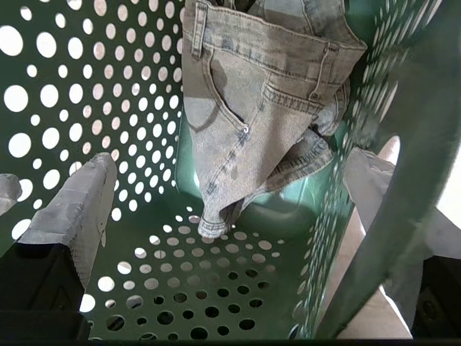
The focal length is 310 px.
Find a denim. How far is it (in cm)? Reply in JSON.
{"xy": [267, 70], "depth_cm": 29.8}
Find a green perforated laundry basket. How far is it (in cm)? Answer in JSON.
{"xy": [75, 59], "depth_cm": 27.4}
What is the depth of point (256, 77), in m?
0.312
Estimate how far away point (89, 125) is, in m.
0.295
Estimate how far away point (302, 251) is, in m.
0.406
